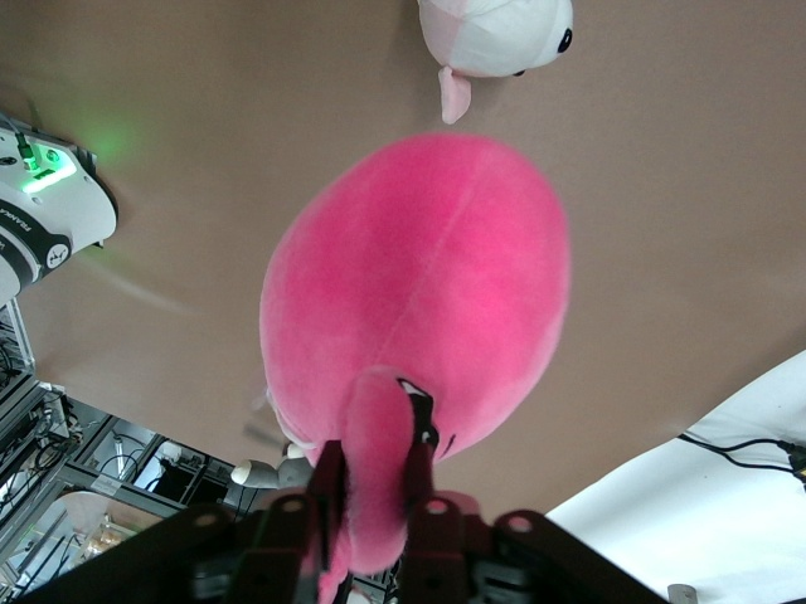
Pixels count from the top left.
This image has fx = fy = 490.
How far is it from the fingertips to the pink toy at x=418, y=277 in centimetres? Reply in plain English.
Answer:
approx 7.7 cm
